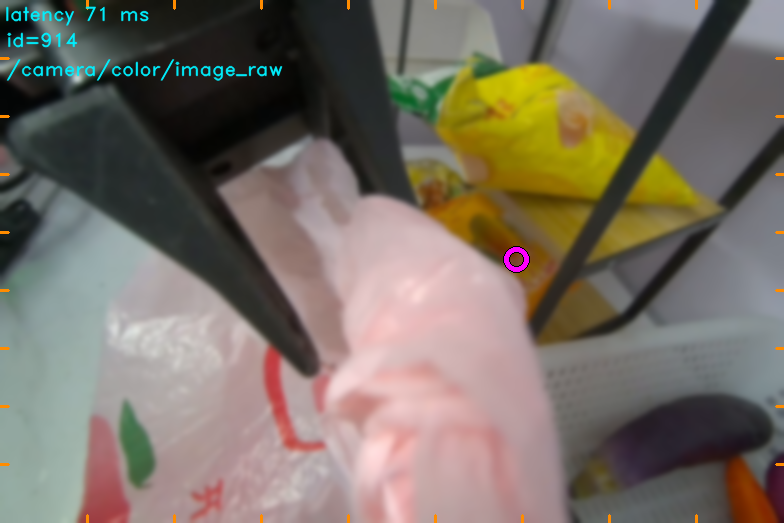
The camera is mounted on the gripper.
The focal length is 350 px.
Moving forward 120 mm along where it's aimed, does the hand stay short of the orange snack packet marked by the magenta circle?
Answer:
Yes.
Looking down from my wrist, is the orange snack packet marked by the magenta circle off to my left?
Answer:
No.
